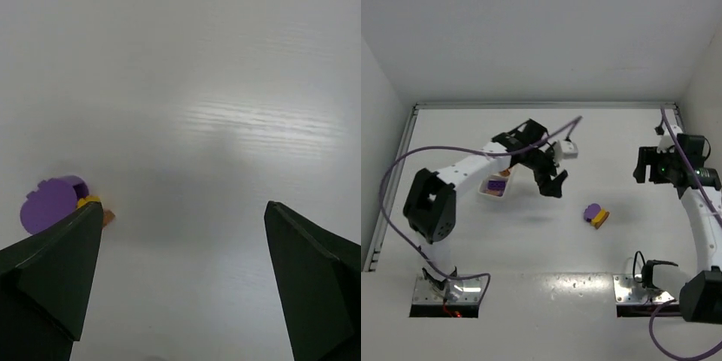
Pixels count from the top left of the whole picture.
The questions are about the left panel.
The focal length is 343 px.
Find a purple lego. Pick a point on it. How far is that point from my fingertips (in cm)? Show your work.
Where the fingertips would meet: pixel (183, 206), depth ≈ 14.9 cm
Purple lego: pixel (48, 203), depth ≈ 31.6 cm
Ahead = object depth - fingertip depth = 31.6 - 14.9 = 16.7 cm
Right of the fingertips ≈ -12.9 cm
Down from the fingertips ≈ 2.2 cm
Straight-line distance = √(ahead² + right² + down²) = √(16.7² + (-12.9)² + 2.2²) = 21.2 cm
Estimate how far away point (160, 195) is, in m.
0.337
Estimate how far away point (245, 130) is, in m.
0.326
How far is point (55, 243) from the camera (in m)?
0.095
